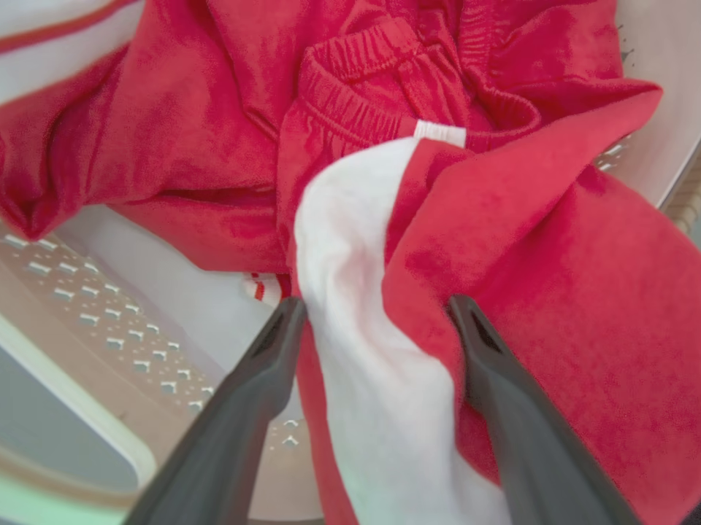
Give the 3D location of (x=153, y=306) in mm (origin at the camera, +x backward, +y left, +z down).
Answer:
(-175, 95, 22)

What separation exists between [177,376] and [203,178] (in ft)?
0.277

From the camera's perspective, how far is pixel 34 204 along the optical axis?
12.2 centimetres

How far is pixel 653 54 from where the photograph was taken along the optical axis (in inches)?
6.38

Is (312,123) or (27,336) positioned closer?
(27,336)

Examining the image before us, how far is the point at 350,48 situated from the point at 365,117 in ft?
0.112

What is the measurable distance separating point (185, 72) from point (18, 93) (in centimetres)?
5.6

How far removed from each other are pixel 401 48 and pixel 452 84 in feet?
0.092

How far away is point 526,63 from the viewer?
171mm

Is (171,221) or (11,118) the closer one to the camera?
(11,118)

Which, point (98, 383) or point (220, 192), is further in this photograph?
point (220, 192)

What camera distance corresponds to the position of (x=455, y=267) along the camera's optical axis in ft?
0.336

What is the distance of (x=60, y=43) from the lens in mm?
113

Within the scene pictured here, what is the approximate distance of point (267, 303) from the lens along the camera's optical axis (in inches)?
7.23

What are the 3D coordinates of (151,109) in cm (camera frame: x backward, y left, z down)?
(-13.9, 7.5, -5.8)

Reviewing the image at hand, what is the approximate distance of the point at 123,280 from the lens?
17.4 cm

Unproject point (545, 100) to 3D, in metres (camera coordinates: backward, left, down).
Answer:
(-0.168, -0.094, -0.078)

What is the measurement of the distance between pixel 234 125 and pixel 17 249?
0.315ft

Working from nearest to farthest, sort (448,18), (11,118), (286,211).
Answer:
(11,118)
(286,211)
(448,18)

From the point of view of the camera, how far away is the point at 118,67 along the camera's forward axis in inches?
5.34

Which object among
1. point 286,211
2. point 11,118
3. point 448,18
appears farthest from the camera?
point 448,18

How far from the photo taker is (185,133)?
145 millimetres

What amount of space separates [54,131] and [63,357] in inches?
2.94
